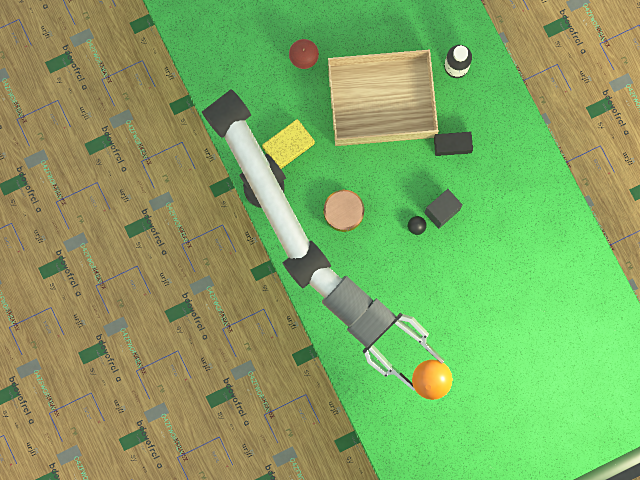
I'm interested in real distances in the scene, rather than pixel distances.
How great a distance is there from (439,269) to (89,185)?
109.2cm

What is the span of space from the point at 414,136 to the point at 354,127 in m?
0.13

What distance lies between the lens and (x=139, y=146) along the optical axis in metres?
4.35

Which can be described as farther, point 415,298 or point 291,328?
point 291,328

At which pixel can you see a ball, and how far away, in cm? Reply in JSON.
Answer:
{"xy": [417, 225], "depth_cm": 362.0}

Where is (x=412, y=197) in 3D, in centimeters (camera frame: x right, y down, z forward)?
(19.5, -9.0, 367.0)

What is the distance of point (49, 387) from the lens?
4251mm

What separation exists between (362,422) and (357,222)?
41.4 centimetres

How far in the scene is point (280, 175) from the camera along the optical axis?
352.7cm

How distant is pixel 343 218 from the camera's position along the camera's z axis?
3.63 metres

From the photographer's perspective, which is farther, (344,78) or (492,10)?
(492,10)

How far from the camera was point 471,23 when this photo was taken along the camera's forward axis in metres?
3.73

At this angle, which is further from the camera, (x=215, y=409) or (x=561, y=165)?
(x=215, y=409)

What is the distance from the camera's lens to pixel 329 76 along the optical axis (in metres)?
3.67

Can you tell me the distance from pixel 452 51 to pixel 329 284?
23.67 inches

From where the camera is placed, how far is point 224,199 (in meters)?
4.33

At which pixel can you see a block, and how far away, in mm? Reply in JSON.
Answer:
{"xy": [443, 208], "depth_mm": 3597}

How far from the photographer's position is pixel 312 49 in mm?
3665

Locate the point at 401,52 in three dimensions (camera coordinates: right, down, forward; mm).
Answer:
(171, -394, 3662)
